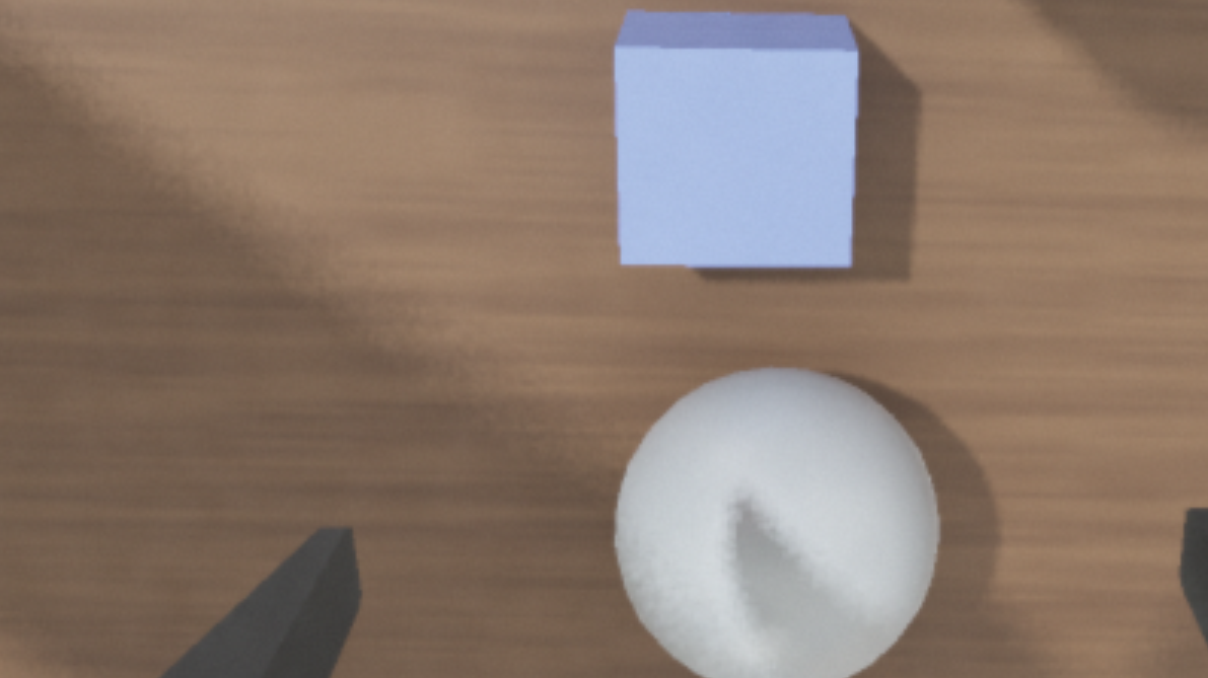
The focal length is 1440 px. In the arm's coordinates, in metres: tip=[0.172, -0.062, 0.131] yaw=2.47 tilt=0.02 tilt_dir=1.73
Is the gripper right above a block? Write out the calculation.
Block: at (734, 138)
Going straight down, the gripper lands at: (758, 216)
Offset right in the image ≈ -0.003 m
Offset up in the image ≈ 0.014 m
Image right, in the arm's axes = (cos(yaw), sin(yaw)) = (cos(2.47), sin(2.47)) = (-0.783, 0.622)
Image up, in the arm's axes = (-sin(yaw), cos(yaw)) = (-0.622, -0.783)
Move = offset right · image right + offset up · image up = -0.003 · (-0.783, 0.622) + 0.014 · (-0.622, -0.783) = (-0.006, -0.013) m
New position = tip + move = (0.172, -0.062) + (-0.006, -0.013) = (0.166, -0.075) m
Length of the move = √((-0.006)² + (-0.013)²) = 0.014 m
Lined up (within 0.02 m)? 0.014 < 0.02, so yes
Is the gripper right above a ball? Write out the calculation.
Ball: at (777, 530)
Going straight down, the gripper lands at: (758, 216)
Offset right in the image ≈ 0.001 m
Offset up in the image ≈ -0.044 m
Image right, in the arm's axes = (cos(yaw), sin(yaw)) = (cos(2.47), sin(2.47)) = (-0.783, 0.622)
Image up, in the arm's axes = (-sin(yaw), cos(yaw)) = (-0.622, -0.783)
Move = offset right · image right + offset up · image up = 0.001 · (-0.783, 0.622) + (-0.044) · (-0.622, -0.783) = (0.027, 0.035) m
New position = tip + move = (0.172, -0.062) + (0.027, 0.035) = (0.199, -0.027) m
Length of the move = √(0.027² + 0.035²) = 0.044 m
Lined up (within 0.02 m)? 0.044 ≥ 0.02, so no
